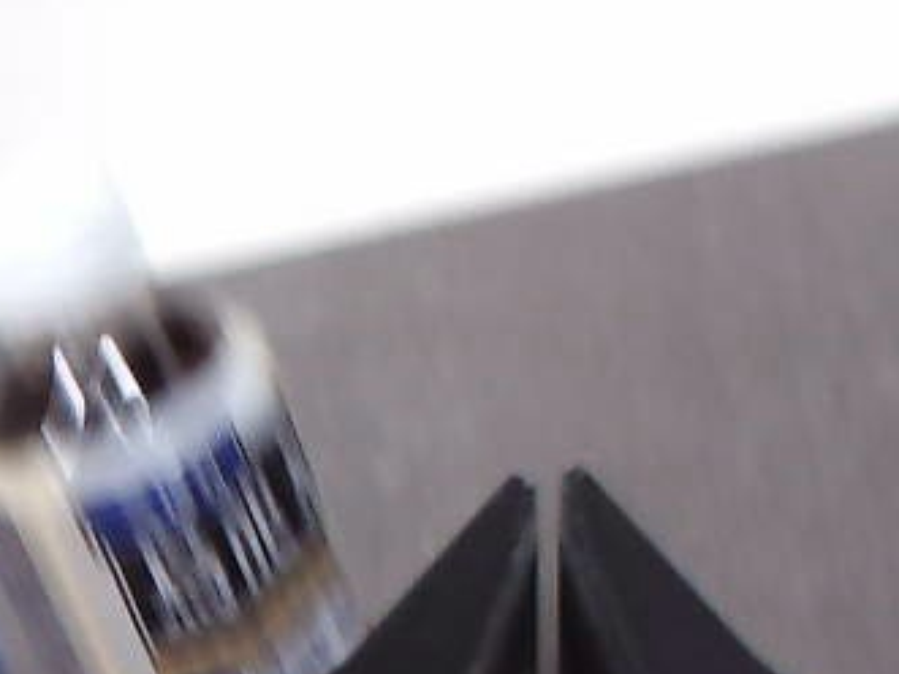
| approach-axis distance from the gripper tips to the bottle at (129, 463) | 90mm |
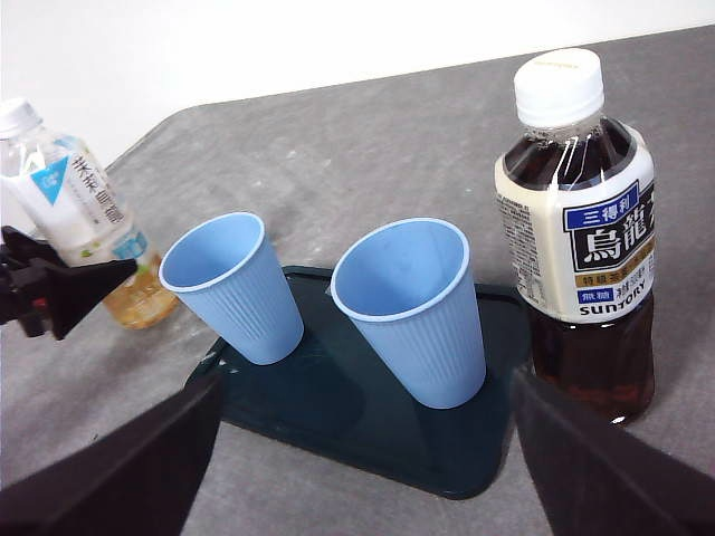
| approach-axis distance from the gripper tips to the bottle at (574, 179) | 84mm |
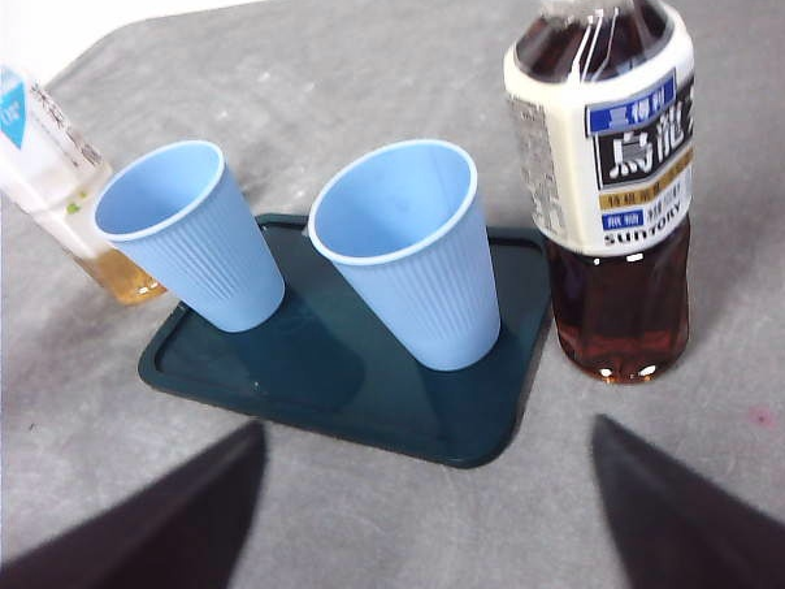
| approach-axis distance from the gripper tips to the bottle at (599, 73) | 84mm |
